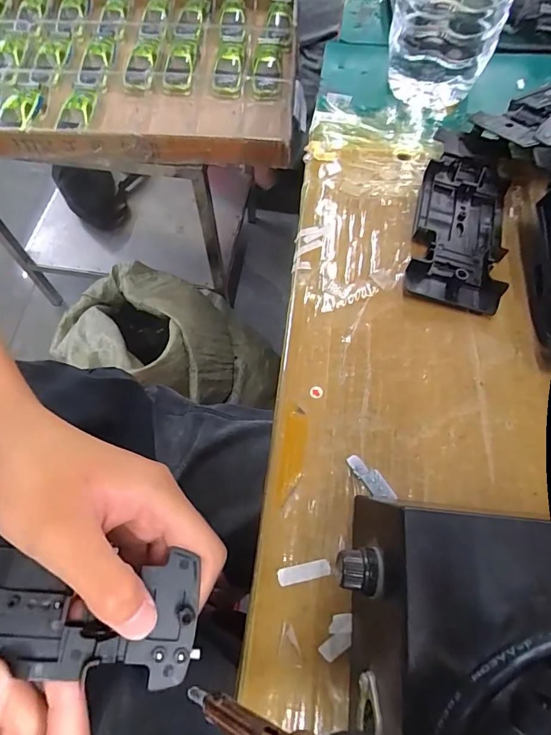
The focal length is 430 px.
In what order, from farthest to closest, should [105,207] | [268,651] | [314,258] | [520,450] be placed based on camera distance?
[105,207], [314,258], [520,450], [268,651]

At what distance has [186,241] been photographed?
1.149 m

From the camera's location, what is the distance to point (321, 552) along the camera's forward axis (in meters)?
0.174

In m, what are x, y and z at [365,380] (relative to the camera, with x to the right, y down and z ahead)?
(0.043, 0.006, 0.206)

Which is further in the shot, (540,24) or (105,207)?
(105,207)

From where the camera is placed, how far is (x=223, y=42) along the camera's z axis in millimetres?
778

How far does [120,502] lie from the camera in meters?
0.171

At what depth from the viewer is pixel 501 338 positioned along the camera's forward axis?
0.692ft

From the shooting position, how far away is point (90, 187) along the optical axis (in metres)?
1.103

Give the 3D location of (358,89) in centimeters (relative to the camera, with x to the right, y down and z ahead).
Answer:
(5.9, -19.7, 30.9)

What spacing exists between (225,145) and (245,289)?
487 millimetres

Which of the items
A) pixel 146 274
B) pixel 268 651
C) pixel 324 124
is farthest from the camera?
pixel 146 274

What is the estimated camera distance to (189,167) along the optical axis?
0.702m

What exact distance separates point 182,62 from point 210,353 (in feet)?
1.713

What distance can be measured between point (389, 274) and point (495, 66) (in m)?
0.195

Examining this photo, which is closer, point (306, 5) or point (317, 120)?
point (317, 120)

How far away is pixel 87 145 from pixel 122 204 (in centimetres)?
47.3

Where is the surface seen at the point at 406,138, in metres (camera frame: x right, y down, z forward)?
(0.086, -0.150, 0.284)

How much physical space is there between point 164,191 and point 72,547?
1.118 m

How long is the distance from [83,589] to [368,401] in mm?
135

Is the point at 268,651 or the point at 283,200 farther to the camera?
the point at 283,200

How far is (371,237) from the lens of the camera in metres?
0.242

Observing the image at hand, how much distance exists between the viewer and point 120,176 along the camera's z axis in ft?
3.630
